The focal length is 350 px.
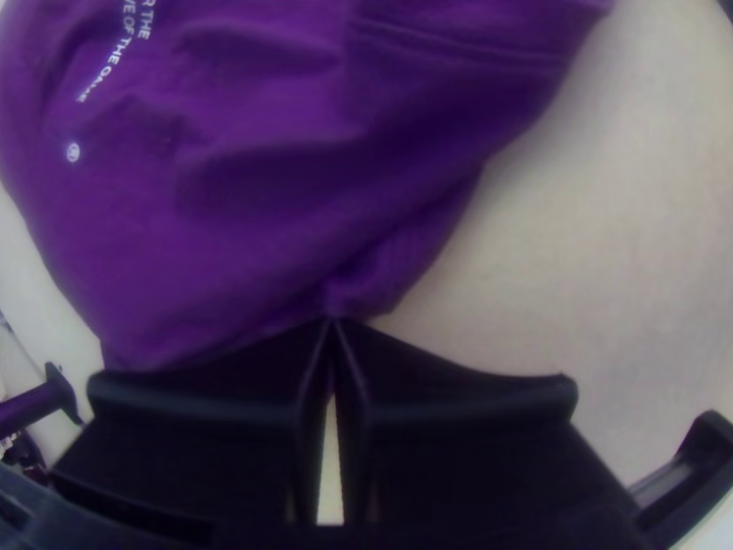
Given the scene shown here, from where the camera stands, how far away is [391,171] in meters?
0.10

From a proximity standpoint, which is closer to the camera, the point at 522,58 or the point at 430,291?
the point at 522,58

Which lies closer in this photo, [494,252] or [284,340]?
[284,340]

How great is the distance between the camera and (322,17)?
0.318ft

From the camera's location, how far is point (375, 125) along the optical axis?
0.09 metres

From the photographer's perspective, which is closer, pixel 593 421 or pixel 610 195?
pixel 610 195

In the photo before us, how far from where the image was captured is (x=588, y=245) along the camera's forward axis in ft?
0.36

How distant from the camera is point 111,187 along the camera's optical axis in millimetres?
120

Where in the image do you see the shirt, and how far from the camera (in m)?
(254,204), 0.108 m

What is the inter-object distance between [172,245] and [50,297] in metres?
0.19

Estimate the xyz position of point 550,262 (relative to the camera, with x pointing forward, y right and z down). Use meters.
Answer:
(0.114, 0.066, -0.003)

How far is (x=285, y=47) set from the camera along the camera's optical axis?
0.10 meters

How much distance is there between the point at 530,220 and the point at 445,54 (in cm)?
6.5

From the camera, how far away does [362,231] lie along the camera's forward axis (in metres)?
0.10

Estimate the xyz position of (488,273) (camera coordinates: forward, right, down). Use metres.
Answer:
(0.120, 0.043, 0.000)

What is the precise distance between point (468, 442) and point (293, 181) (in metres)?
0.09

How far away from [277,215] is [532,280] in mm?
92

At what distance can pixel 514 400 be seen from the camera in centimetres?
4.2
